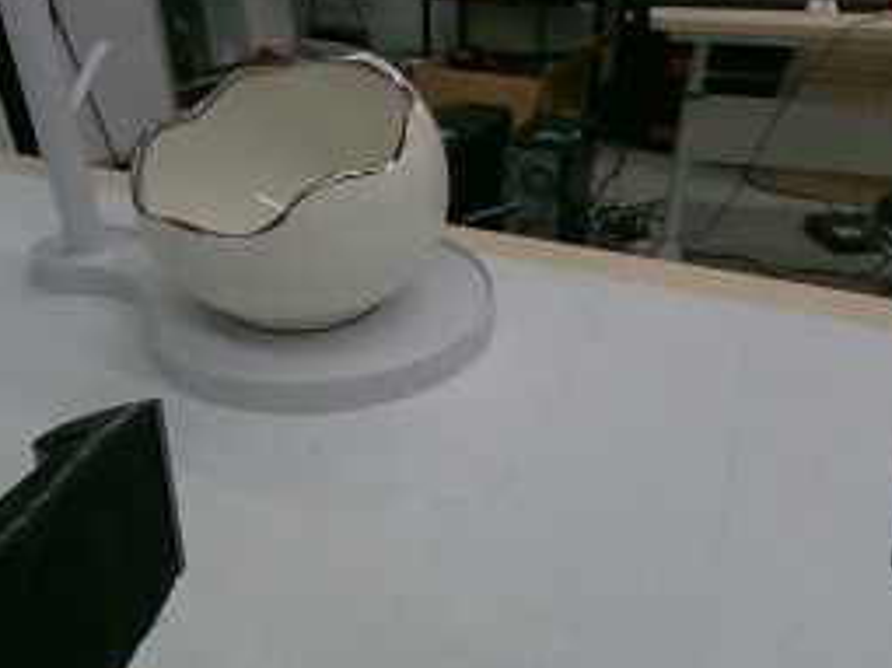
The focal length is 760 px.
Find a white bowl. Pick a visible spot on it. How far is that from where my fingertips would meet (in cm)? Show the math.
Where the fingertips would meet: at (514, 442), depth ≈ 11.2 cm
White bowl: at (288, 215), depth ≈ 27.4 cm
Ahead = object depth - fingertip depth = 27.4 - 11.2 = 16.2 cm
Right of the fingertips ≈ -6.9 cm
Down from the fingertips ≈ -7.2 cm
Distance = √(ahead² + right² + down²) = √(16.2² + (-6.9)² + (-7.2)²) = 19.0 cm
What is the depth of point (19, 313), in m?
0.377
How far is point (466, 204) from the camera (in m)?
1.743
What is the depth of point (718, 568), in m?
0.239
